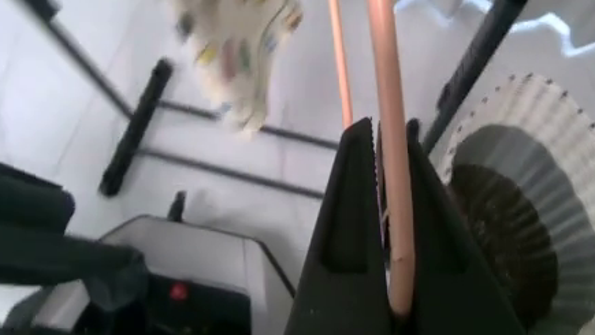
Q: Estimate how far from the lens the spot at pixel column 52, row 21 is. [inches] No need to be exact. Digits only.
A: 32
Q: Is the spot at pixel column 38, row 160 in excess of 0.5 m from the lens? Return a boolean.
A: true
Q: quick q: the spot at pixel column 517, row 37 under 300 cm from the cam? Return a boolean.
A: true
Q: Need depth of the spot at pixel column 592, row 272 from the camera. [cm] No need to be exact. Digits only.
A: 78
